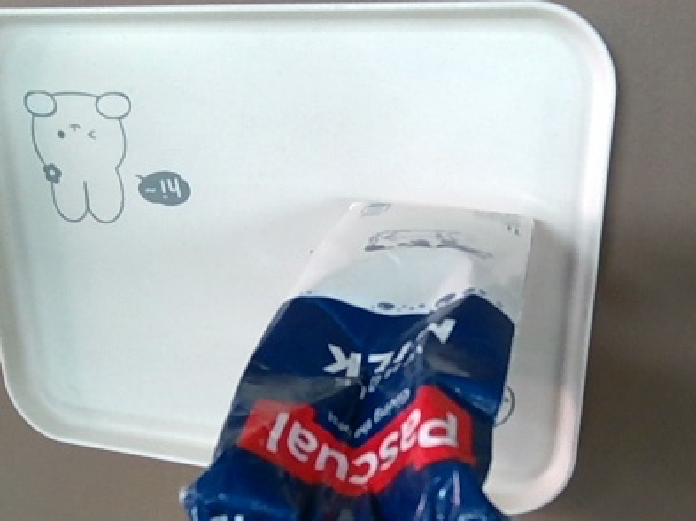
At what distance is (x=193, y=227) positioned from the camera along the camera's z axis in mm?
337

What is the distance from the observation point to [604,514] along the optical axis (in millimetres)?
298

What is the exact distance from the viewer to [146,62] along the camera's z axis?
0.326 meters

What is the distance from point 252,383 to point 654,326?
0.198 m

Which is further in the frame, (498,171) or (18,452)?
(18,452)

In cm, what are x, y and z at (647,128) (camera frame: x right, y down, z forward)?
(11.6, -5.1, 26.1)

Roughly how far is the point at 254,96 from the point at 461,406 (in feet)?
0.718

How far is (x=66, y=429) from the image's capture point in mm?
391

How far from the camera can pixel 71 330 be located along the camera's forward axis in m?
0.377

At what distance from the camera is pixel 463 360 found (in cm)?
14.0

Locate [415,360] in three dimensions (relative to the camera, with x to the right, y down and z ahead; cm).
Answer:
(1.4, 2.1, 14.0)

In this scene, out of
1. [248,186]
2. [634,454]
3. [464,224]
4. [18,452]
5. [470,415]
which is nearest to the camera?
[470,415]

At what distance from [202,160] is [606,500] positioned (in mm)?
243

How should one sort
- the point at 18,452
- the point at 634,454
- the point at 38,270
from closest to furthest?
the point at 634,454
the point at 38,270
the point at 18,452

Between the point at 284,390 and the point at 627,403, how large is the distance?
7.91 inches

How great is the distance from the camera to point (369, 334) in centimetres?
15.9

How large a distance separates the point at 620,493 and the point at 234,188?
0.225 m

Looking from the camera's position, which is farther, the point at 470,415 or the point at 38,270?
the point at 38,270

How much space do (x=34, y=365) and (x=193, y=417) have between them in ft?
0.330

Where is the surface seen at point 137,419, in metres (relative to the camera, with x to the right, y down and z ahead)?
(-0.115, 0.087, 0.377)

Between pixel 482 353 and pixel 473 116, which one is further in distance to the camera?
pixel 473 116

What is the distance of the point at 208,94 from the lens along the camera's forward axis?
0.320 metres

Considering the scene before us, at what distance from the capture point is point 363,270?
0.602ft
